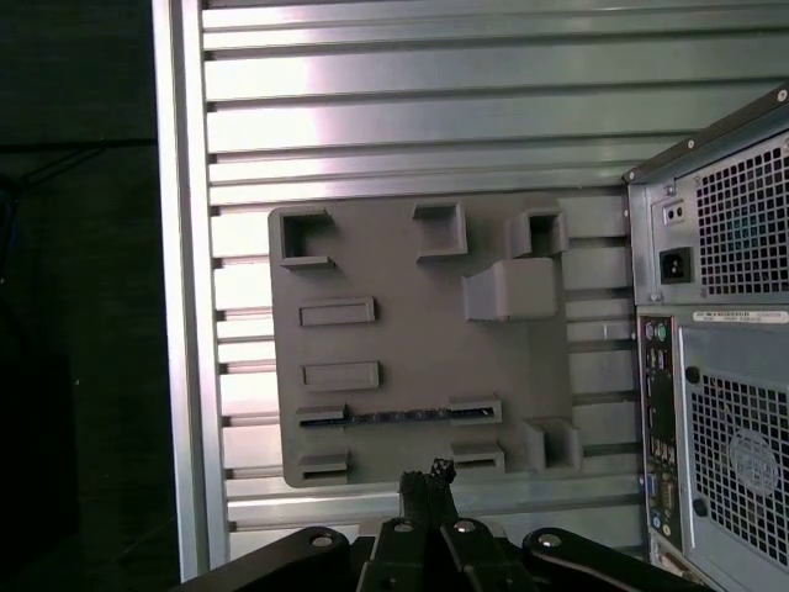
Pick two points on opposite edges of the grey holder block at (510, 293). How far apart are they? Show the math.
True span ≈ 2.7 cm
Opposite edges: (508, 261), (512, 320)
Span in pixels = √((512 - 508)² + (320 - 261)²) = 59 px
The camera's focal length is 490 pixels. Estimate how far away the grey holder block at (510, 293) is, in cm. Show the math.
Depth = focal length × true span / span in pixels = 490 × 2.7 / 59 = 22.4 cm
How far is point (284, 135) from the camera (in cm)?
36.8
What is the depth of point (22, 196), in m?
1.152
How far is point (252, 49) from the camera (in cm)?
37.0
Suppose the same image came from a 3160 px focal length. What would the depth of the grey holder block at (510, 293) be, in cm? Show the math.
Depth = focal length × true span / span in pixels = 3160 × 2.7 / 59 = 144.6 cm
